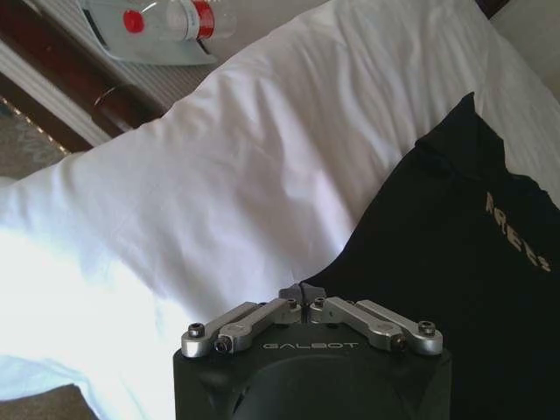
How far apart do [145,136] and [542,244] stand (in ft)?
2.129

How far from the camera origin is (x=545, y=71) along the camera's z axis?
2961 mm

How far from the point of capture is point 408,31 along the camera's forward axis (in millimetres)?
773

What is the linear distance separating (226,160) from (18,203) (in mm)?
154

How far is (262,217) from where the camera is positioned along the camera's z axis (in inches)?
11.93

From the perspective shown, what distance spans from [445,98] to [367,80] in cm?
26.3

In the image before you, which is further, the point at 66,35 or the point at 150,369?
the point at 66,35

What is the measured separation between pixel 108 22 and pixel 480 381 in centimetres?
69.2

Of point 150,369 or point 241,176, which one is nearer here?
point 150,369

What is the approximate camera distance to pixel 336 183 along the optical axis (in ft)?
1.191

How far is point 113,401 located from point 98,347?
2.01 inches

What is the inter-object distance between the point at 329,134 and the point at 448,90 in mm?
469

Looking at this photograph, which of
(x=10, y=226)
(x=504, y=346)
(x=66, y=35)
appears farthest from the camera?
(x=504, y=346)

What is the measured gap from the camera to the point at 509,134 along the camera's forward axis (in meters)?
0.831

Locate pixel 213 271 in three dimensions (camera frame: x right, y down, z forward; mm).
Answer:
(-52, 43, 264)

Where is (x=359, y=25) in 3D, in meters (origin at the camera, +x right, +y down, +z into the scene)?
(0.148, -0.360, 0.652)

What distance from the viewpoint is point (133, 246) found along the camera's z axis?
0.244 meters

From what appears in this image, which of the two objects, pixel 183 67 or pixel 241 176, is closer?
pixel 241 176

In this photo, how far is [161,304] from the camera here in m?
0.242

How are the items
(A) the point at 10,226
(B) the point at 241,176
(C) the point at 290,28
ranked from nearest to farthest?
(A) the point at 10,226 < (B) the point at 241,176 < (C) the point at 290,28

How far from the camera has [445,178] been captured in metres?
0.493

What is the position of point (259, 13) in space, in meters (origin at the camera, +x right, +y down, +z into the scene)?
(-0.053, -0.480, 0.816)

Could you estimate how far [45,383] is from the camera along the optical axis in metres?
0.285
